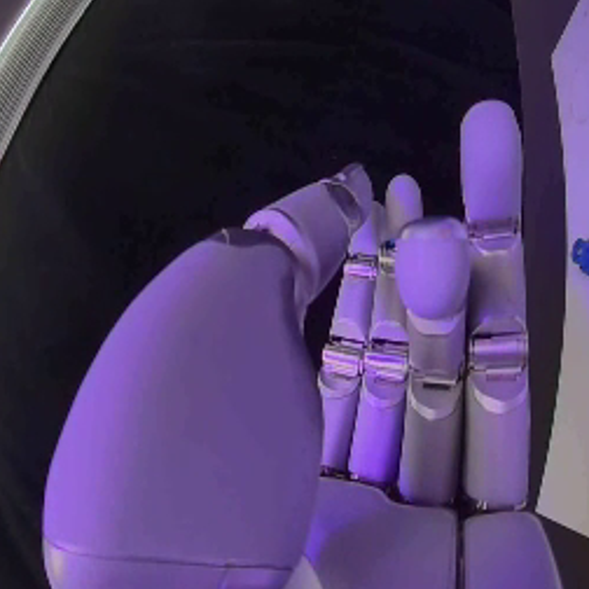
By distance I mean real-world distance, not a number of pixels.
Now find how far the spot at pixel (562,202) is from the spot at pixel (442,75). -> 55.3 cm
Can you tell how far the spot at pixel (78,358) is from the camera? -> 66.3 cm
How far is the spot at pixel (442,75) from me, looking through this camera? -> 65.9 cm
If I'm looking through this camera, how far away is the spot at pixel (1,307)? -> 74.5 cm
